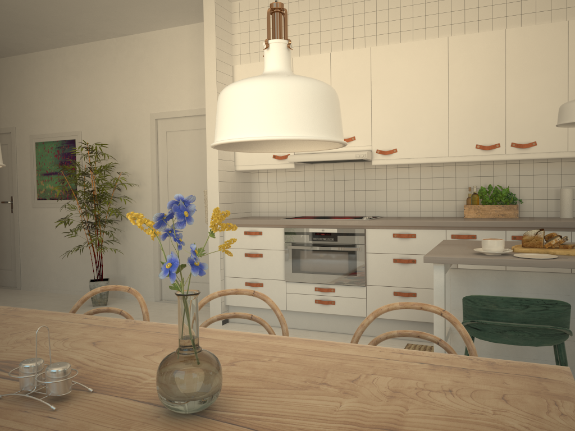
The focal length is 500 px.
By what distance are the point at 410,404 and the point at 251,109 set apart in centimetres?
59

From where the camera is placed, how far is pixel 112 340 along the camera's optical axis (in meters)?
1.34

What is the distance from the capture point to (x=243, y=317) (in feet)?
5.32

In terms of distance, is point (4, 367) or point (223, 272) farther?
point (223, 272)

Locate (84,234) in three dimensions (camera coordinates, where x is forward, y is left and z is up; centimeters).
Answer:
(578, 236, -27)

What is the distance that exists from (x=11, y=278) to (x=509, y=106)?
602cm

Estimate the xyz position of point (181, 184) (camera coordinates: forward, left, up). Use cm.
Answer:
(526, 112, 28)

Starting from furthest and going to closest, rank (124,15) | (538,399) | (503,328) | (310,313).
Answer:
(124,15)
(310,313)
(503,328)
(538,399)

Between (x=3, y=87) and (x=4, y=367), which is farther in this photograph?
(x=3, y=87)

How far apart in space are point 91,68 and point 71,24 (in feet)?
2.13

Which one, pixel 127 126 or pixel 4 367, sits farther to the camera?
pixel 127 126

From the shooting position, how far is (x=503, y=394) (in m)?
0.94

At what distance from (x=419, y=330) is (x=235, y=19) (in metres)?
3.12

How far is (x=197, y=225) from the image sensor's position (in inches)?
205

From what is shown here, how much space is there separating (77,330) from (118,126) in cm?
446

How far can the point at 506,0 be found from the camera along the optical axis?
3638 mm

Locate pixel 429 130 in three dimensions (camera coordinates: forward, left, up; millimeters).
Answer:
(3877, -1108, 634)

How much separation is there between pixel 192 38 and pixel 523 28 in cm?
310

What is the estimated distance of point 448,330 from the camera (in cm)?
245

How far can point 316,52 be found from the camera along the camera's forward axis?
423cm

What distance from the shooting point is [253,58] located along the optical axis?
14.7 ft

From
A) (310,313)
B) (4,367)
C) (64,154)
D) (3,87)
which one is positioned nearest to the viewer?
(4,367)

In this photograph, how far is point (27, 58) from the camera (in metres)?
6.03
